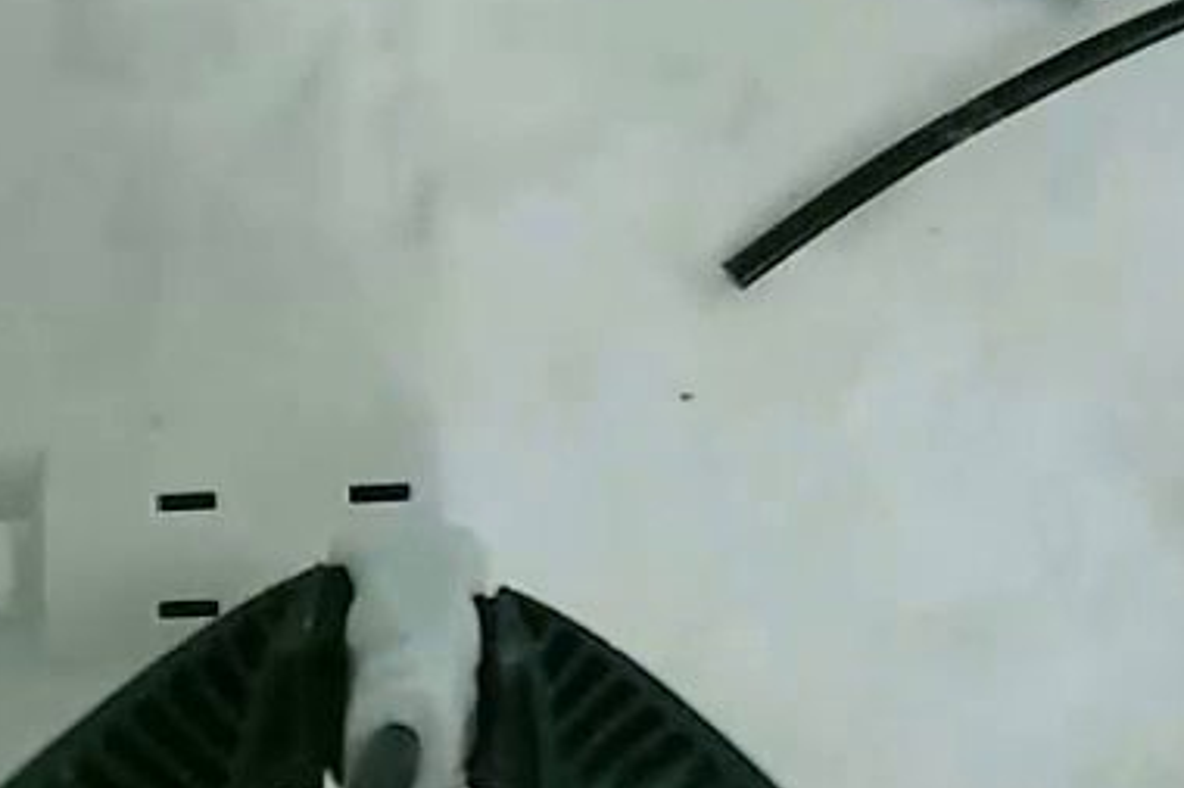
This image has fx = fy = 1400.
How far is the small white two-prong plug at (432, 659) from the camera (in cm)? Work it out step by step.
True size ≈ 1.2 cm
Endpoints: (351, 663), (482, 657)
Size in the image = √((482 − 351)² + (663 − 657)²) = 131 px
Distance = focal length × true size ÷ size in the image = 1400 × 1.2 ÷ 131 = 12.8 cm
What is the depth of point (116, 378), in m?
0.18
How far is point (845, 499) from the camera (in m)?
0.18
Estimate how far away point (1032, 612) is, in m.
0.18
